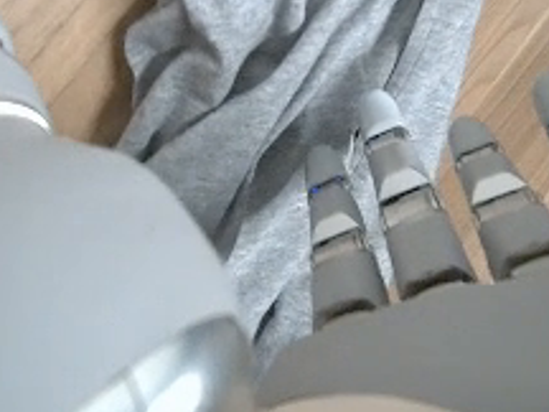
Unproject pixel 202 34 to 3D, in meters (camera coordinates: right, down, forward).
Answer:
(-0.022, -0.049, 0.169)

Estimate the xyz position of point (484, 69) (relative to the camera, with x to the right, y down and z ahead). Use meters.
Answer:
(0.143, -0.086, 0.377)

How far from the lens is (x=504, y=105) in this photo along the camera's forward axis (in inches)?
16.43

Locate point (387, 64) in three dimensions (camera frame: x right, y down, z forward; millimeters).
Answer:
(45, -52, 219)

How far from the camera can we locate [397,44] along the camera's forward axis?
8.68 inches

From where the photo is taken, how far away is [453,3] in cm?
22.5

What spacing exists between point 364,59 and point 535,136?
1.034ft

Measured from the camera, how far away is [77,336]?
0.050m

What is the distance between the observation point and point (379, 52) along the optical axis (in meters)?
0.220

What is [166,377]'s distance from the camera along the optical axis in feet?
0.165

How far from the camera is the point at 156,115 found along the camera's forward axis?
176 millimetres

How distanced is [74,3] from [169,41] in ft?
0.107

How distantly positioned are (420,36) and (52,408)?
0.205 m

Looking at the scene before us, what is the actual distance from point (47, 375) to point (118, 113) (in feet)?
0.522

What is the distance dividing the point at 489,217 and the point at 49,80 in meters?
0.138

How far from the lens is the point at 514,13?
0.384m

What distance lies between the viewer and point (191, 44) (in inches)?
6.84
